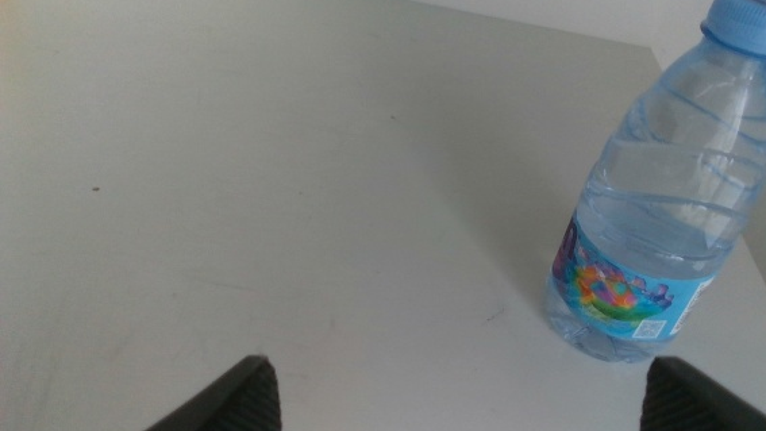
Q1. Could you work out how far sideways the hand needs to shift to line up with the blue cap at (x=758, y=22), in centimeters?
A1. Right: 9.7 cm

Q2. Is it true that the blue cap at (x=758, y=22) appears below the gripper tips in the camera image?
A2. No

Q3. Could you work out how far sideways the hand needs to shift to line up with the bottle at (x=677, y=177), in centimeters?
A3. Right: 8.4 cm

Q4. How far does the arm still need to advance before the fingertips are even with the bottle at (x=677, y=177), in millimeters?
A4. 120 mm

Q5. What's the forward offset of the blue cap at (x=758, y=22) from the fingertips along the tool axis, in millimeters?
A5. 107 mm

